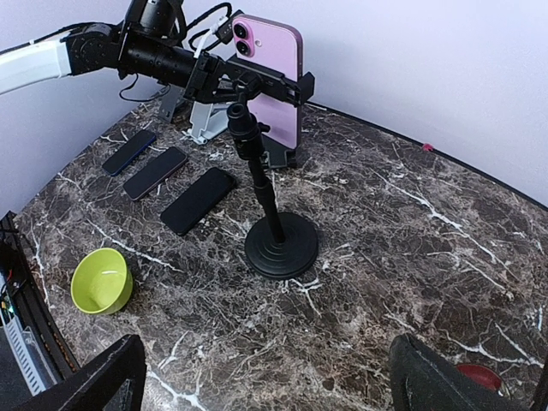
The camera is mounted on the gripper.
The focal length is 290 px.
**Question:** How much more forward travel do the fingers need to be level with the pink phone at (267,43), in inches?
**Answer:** 7.6

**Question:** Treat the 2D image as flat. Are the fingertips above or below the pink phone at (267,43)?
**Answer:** Below

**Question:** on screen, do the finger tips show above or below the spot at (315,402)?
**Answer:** Above

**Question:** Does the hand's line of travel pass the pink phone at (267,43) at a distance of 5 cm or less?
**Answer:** No

